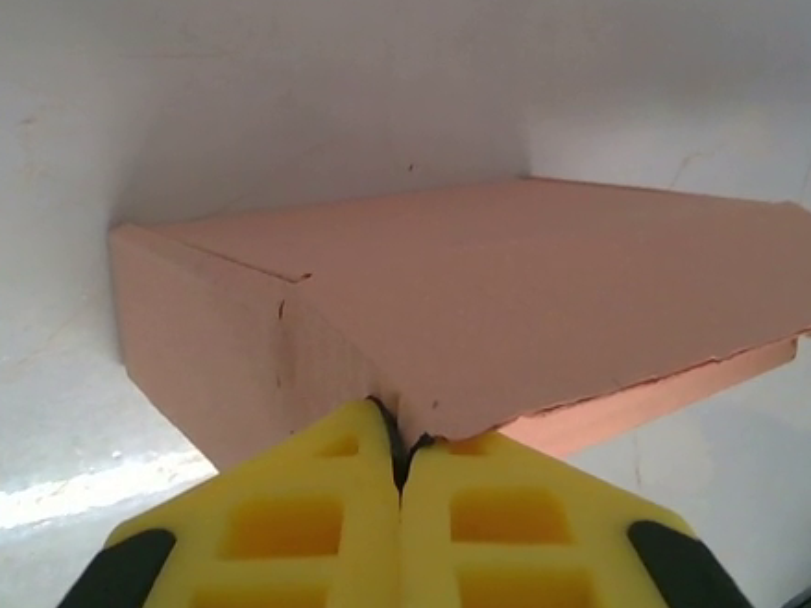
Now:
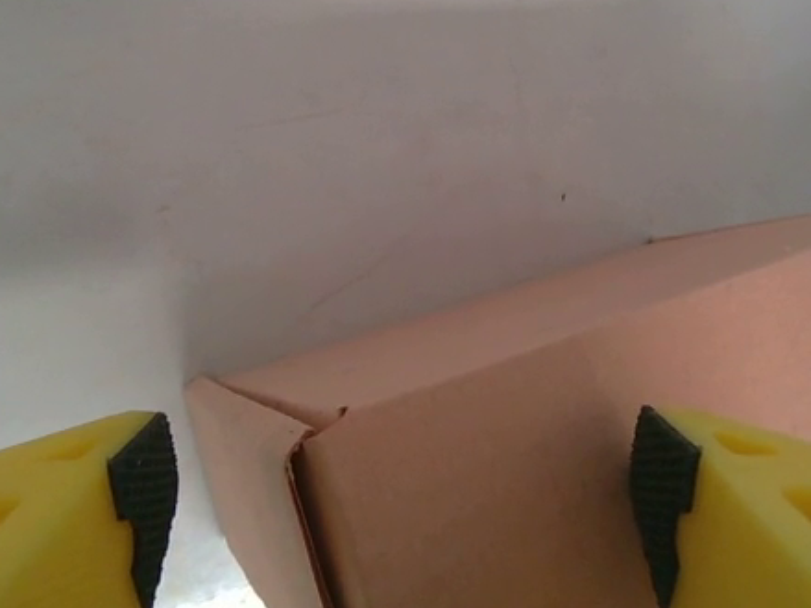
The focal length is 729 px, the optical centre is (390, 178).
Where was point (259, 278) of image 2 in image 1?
[115, 200]
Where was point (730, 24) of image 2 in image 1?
[586, 36]
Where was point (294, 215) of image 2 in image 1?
[158, 146]
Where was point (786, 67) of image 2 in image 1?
[625, 82]
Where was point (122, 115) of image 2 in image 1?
out of view
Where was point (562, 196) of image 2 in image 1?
[411, 166]
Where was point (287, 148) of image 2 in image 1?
[161, 82]
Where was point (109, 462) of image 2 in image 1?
on the gripper
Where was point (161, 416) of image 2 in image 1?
on the gripper
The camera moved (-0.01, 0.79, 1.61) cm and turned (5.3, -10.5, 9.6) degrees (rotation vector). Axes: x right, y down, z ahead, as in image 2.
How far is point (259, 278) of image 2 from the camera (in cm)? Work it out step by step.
Same point in image 1: (115, 200)
Lens distortion: small
Without the rotation = (115, 200) rotated by (-5.3, 10.5, -9.6) degrees = (270, 298)
Disparity in y = 298 - 278 = 20 px
Pixels from centre = 298 - 178 = 120 px
Depth = (focal length × move down - pixels from centre × move ahead) / disparity = (729 × 0.79 - 120 × 1.61) / 20 = (575.91 - 193.2) / 20 = 382.71 / 20 = 19.1 cm
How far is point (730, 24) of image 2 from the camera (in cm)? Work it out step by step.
Same point in image 1: (586, 36)
Lens distortion: small
Without the rotation = (586, 36) rotated by (-5.3, 10.5, -9.6) degrees = (710, 54)
Disparity in y = 54 - 24 = 30 px
Pixels from centre = 54 - 178 = -124 px
Depth = (focal length × move down - pixels from centre × move ahead) / disparity = (729 × 0.79 - (-124) × 1.61) / 30 = (575.91 - (-199.64)) / 30 = 775.55 / 30 = 25.9 cm
